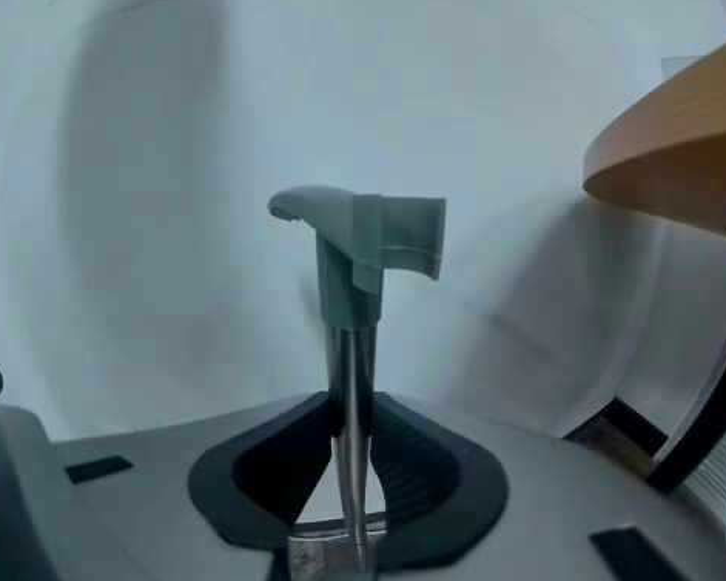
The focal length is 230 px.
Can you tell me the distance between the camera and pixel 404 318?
0.257m

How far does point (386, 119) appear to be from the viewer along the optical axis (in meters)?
0.182

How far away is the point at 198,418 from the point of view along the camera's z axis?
0.243 meters

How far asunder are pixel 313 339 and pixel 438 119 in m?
0.257

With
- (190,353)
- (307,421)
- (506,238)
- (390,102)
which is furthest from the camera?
(506,238)

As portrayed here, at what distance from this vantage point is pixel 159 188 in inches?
6.33

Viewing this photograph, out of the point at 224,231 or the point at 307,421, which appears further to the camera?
the point at 224,231

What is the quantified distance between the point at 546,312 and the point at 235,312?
0.421 metres

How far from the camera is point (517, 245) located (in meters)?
0.255

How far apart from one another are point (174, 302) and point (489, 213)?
34.6 cm

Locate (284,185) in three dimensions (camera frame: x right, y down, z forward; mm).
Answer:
(-68, -92, 186)

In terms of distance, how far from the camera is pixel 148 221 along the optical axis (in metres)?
0.168

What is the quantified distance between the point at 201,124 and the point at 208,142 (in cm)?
2.0

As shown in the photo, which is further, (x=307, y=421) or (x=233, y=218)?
(x=233, y=218)

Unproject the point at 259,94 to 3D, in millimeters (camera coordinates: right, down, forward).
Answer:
(-88, -169, 154)

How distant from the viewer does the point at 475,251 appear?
24.6 centimetres

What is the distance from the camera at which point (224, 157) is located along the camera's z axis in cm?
16.7
